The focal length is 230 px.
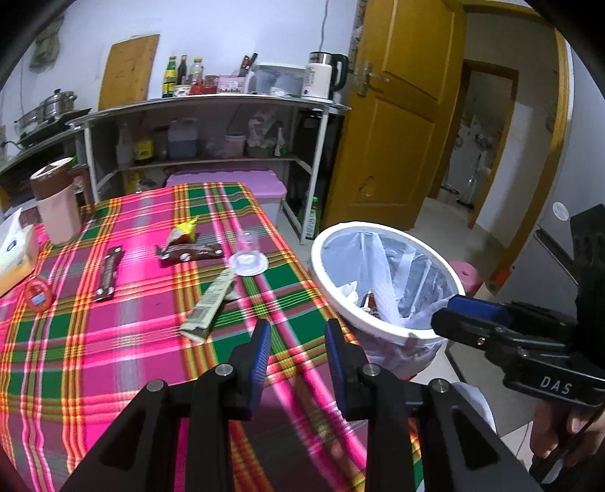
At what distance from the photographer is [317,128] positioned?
1.157 metres

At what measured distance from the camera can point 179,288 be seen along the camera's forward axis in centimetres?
23.3

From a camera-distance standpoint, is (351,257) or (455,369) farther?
(455,369)

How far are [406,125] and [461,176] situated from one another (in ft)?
7.784

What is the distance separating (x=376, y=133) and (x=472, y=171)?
2.804m

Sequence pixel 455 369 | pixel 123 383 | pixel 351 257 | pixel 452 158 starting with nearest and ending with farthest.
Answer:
pixel 123 383 → pixel 351 257 → pixel 455 369 → pixel 452 158

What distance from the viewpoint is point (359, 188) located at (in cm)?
117.8

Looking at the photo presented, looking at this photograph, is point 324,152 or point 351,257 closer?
point 351,257

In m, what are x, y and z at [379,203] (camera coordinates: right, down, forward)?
(0.482, -0.371, 1.311)

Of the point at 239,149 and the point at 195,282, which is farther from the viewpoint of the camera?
the point at 239,149

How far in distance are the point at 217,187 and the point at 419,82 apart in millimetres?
1228

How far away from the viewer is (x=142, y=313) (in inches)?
7.75

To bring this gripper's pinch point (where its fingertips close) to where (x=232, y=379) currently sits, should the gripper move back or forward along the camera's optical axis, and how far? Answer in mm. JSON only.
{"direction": "back", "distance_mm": 57}

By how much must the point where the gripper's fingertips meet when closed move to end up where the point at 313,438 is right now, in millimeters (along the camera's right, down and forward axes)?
(10, 95, 8)

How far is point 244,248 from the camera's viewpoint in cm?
30.4

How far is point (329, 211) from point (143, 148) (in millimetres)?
1036

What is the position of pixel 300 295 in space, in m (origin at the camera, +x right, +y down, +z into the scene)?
(0.000, 0.034, 0.253)

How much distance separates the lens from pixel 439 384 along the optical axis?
2.52 inches

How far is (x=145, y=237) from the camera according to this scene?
29.0 centimetres

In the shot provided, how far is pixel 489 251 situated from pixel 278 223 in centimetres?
200.2

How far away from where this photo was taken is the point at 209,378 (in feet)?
0.231

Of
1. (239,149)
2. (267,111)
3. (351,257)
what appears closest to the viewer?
(351,257)

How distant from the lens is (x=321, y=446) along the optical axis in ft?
0.437

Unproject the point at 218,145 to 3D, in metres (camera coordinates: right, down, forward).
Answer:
(-0.410, -0.596, 1.009)

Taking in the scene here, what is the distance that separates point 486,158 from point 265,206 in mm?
3576

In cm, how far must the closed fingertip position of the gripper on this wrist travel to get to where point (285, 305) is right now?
11.2

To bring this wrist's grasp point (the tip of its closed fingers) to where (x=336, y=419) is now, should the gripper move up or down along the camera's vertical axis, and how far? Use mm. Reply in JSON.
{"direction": "down", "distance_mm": 87}
